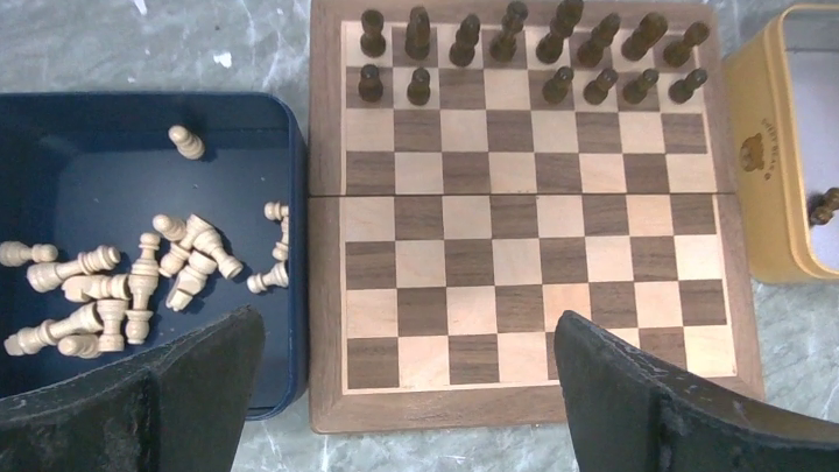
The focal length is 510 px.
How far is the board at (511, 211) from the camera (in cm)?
33.9
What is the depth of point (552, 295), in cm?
31.9
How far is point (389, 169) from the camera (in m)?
0.32
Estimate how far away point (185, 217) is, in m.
0.33
